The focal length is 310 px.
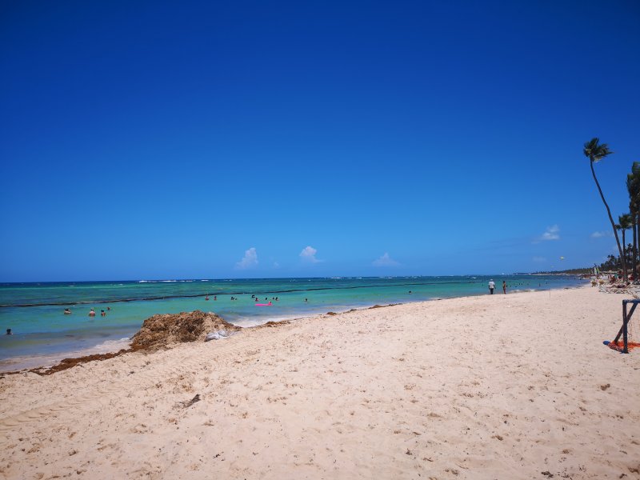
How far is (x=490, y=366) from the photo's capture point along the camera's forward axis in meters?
7.71

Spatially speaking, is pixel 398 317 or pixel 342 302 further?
pixel 342 302

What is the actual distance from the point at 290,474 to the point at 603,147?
4845 cm

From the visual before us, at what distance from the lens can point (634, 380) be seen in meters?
6.68

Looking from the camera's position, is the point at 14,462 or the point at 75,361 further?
the point at 75,361

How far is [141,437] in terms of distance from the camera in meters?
5.41

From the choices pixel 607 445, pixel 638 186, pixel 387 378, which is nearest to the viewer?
pixel 607 445

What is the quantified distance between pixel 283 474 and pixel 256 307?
27.8 metres

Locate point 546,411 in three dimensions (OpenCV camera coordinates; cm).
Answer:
(397, 301, 550)

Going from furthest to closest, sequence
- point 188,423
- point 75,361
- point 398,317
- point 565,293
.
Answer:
1. point 565,293
2. point 398,317
3. point 75,361
4. point 188,423

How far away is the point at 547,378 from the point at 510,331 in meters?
4.77

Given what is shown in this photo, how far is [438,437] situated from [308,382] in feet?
10.5

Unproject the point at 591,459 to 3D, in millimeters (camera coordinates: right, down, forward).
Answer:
(3706, 2996, 4277)

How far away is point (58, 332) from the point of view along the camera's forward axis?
18.2 meters

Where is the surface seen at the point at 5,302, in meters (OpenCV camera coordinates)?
(-40.04, 7.99, 39.88)

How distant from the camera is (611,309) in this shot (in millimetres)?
16391

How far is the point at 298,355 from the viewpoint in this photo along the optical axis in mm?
9602

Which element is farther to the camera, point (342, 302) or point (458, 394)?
point (342, 302)

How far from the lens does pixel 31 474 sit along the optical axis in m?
4.70

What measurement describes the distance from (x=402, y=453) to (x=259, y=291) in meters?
60.7

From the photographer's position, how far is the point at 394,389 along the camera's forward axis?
6613 millimetres

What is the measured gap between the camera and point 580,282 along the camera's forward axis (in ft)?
253

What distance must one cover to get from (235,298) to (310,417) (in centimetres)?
3939
